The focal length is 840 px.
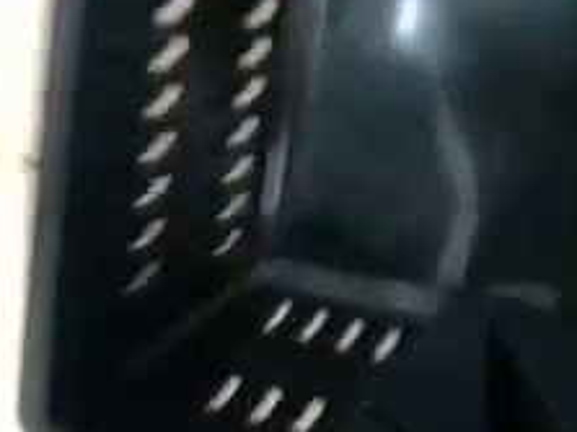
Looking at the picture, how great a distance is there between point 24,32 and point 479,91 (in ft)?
0.317

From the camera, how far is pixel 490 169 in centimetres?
17.2

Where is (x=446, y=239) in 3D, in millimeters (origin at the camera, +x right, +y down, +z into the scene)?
(34, 5, 179)

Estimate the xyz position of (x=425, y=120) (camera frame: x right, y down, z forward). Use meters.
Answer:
(0.029, -0.020, 0.174)

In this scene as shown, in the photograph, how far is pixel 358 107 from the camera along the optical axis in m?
0.178

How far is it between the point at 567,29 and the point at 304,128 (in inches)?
2.33

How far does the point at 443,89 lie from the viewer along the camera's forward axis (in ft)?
0.561

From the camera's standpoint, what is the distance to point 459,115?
0.171 m

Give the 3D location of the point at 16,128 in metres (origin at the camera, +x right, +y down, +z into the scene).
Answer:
(-0.058, -0.019, 0.190)

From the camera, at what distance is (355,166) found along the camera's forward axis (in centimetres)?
18.1

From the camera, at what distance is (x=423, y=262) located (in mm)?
182

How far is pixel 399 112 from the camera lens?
175mm

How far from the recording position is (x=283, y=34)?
17.1 centimetres

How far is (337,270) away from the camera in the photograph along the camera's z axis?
188 millimetres

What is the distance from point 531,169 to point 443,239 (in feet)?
0.080
